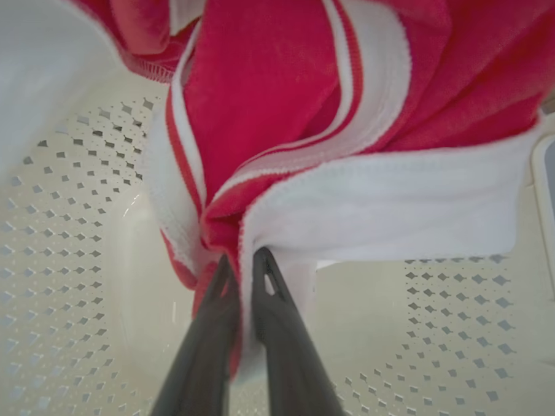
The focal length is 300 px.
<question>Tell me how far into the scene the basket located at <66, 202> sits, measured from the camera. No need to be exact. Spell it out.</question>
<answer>Eighteen centimetres.</answer>
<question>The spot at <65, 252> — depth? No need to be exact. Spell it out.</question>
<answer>Nineteen centimetres.</answer>
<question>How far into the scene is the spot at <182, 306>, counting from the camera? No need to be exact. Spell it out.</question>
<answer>Twenty-three centimetres.</answer>
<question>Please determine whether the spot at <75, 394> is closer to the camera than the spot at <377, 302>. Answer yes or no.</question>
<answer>Yes.</answer>
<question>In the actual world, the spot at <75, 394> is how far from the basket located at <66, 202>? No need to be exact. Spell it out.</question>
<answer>Twelve centimetres.</answer>
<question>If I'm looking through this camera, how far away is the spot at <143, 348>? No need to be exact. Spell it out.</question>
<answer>Twenty-two centimetres.</answer>
